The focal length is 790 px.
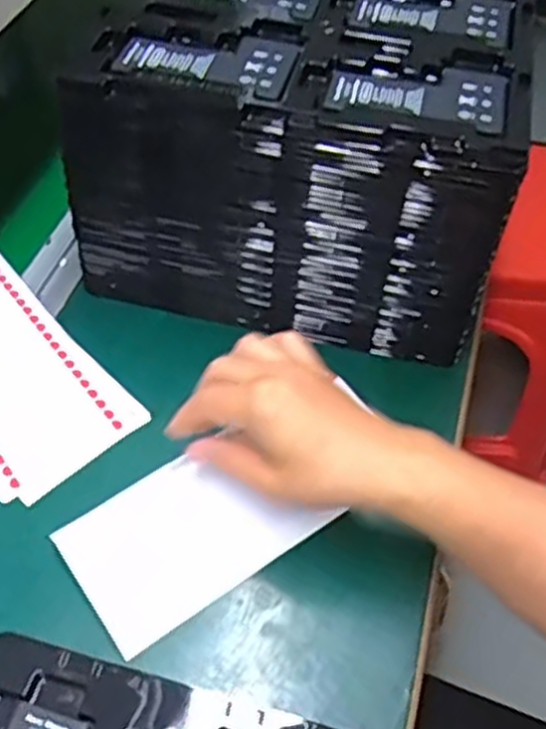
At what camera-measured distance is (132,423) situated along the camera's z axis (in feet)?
1.688

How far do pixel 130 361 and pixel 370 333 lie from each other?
0.168 metres

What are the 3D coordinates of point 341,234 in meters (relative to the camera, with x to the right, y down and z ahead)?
(0.042, -0.080, 0.483)

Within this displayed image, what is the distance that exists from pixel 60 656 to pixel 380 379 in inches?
10.65

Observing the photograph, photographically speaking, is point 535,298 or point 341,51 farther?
point 535,298

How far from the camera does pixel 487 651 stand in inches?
23.94

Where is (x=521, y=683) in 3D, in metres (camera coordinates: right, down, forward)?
(0.188, 0.241, 0.598)

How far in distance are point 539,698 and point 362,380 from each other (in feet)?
0.919

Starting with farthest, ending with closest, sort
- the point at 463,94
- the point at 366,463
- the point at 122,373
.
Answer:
the point at 122,373
the point at 463,94
the point at 366,463

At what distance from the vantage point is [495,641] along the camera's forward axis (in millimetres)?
610

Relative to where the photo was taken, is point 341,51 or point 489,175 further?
point 341,51

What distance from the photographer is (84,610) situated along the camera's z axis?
43.4 cm

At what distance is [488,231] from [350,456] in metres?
0.166

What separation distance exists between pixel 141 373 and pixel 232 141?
0.175m

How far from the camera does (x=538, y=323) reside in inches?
40.36

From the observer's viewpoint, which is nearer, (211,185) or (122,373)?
(211,185)

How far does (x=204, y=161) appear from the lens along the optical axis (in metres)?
0.470

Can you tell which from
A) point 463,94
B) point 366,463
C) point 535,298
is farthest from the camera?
point 535,298

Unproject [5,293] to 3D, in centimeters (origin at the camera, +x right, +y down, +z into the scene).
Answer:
(-19.8, -5.2, 58.3)

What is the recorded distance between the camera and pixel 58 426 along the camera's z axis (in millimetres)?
509

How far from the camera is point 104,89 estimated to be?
0.452m

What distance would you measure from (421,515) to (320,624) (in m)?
0.090

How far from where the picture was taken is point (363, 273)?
50.4 centimetres
